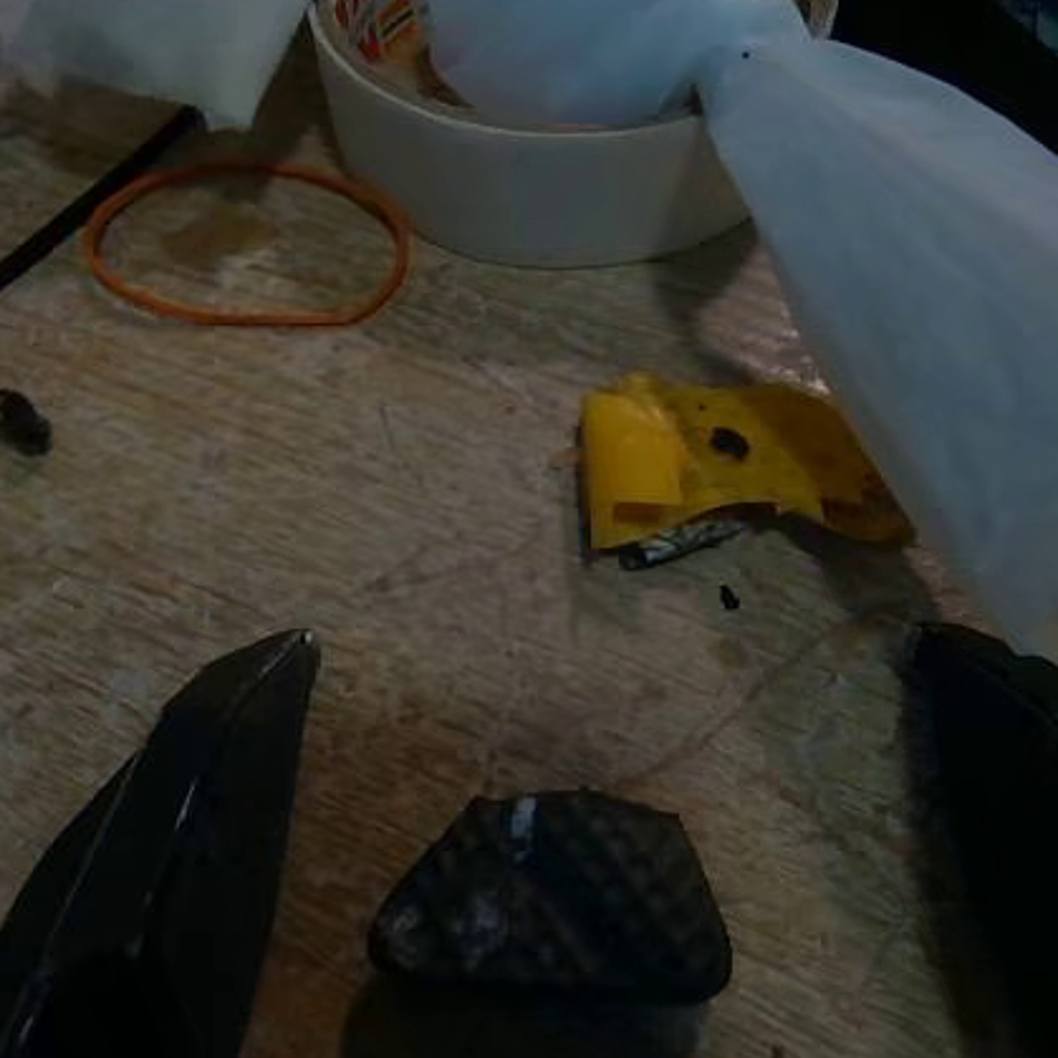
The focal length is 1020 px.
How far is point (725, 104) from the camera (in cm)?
12.6
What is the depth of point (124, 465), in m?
0.133
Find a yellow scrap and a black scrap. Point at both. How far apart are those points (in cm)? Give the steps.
Yellow scrap: at (703, 463), depth ≈ 12.0 cm
Black scrap: at (556, 897), depth ≈ 9.1 cm
Gap across the image ≈ 4.4 cm
Depth gap = 12.0 - 9.1 = 2.9 cm
Total distance = sqrt(gap across the image^2 + depth gap^2) = sqrt(4.4^2 + 2.9^2) = 5.3 cm
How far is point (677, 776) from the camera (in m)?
0.107
